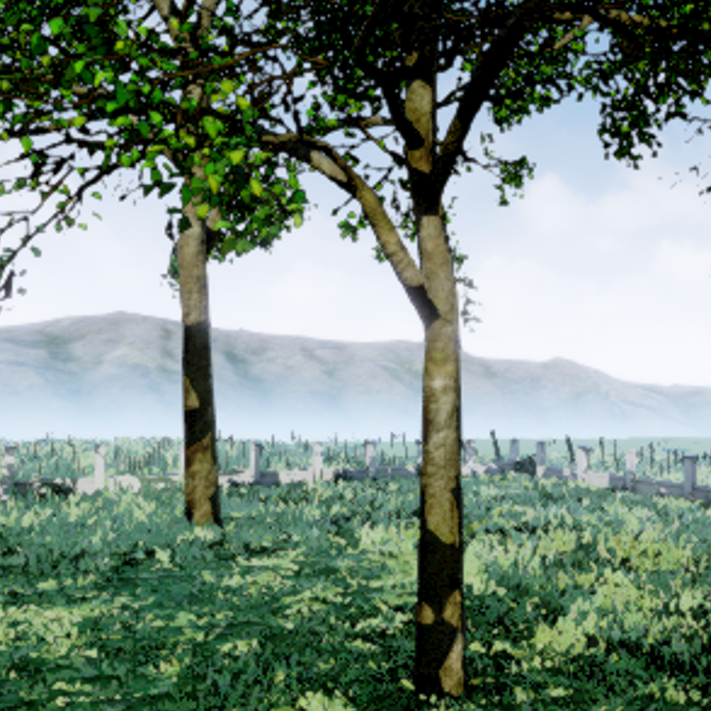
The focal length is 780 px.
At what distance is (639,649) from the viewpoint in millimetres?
13353

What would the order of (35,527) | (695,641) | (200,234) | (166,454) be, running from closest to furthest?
(695,641) < (35,527) < (200,234) < (166,454)

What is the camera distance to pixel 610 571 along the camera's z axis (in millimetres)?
18185

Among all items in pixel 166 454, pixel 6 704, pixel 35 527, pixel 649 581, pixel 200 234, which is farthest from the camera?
pixel 166 454

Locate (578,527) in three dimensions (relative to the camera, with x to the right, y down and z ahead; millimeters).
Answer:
(7265, 5563, 23918)

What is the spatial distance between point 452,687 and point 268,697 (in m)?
2.73

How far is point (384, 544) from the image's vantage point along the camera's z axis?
74.8ft

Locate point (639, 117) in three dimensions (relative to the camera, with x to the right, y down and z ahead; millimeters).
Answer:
(5596, -4615, 14575)

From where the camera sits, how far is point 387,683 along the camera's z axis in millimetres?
12329

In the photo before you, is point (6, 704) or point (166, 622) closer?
point (6, 704)

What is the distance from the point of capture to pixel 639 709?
35.9 ft

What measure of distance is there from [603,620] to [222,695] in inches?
315

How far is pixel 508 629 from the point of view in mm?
14612

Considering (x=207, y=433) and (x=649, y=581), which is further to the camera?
(x=207, y=433)

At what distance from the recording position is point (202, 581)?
19.1 metres

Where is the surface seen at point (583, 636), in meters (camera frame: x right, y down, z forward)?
(4.40, 5.38, 14.11)

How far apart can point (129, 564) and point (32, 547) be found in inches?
96.4

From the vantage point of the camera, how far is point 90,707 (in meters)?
11.7

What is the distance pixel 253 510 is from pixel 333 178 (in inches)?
677

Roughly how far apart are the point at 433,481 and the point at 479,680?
3.38 m

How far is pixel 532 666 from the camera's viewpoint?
12.9 m

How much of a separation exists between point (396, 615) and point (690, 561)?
884 cm

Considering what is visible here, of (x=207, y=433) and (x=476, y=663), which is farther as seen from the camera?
(x=207, y=433)
